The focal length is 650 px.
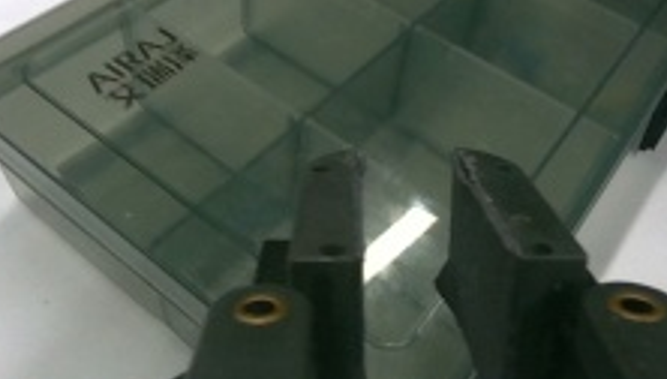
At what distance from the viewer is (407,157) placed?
0.202 meters

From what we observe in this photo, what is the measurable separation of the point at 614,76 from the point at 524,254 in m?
0.118

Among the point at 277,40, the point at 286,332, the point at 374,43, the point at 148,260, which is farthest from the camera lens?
the point at 277,40

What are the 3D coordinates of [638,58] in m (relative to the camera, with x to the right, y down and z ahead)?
(0.085, -0.037, 0.178)

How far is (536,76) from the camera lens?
0.217m

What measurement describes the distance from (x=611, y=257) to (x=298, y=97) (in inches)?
4.29

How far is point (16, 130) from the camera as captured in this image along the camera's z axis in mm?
150

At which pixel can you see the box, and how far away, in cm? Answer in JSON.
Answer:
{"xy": [319, 55], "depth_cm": 21.4}

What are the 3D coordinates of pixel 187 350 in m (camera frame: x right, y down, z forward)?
(-0.036, 0.039, 0.164)

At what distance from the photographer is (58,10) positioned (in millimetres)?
169

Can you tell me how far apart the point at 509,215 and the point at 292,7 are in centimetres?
14.2

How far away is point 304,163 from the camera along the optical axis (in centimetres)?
16.8

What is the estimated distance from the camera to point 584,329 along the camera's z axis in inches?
2.73

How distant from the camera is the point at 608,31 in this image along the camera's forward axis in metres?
0.192

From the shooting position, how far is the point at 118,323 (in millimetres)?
167

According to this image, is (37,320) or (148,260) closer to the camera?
(148,260)

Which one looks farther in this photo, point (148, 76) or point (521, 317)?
point (148, 76)

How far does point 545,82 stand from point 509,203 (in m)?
0.142
